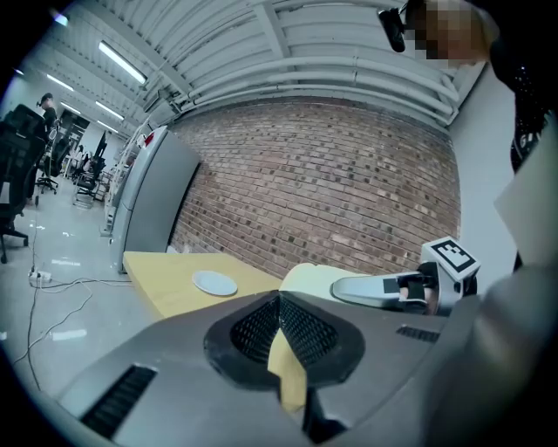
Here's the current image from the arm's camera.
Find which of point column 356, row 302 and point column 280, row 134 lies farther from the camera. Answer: point column 280, row 134
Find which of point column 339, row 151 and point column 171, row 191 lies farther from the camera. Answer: point column 171, row 191
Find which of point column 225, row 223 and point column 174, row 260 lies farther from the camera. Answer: point column 225, row 223
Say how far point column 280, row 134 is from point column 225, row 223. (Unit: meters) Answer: 1.034
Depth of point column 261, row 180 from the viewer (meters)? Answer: 1.133
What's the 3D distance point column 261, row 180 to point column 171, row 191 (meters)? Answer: 1.059
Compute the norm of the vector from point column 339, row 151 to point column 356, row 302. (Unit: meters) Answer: 1.164
